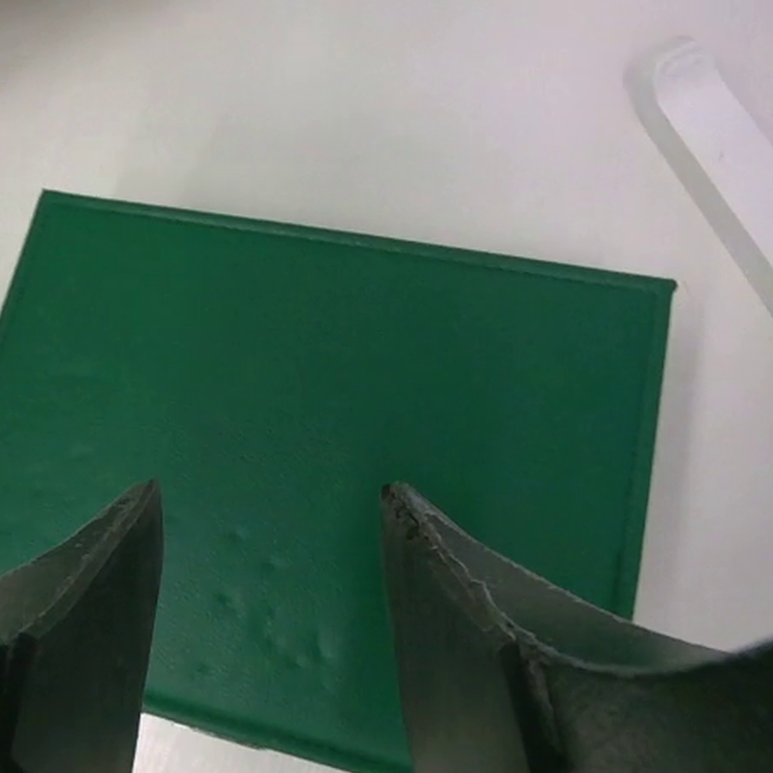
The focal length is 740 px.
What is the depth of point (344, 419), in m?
0.241
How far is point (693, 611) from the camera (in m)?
0.291
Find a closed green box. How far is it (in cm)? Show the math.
Location: (325, 359)
Endpoints: (246, 743), (321, 230)
Apparent size = √((321 − 246)² + (743 − 230)²) = 518 px
True size ≈ 16.9 cm
Distance from the camera = focal length × true size ÷ apparent size = 740 × 16.9 ÷ 518 = 24.1 cm
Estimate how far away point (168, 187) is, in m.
0.372
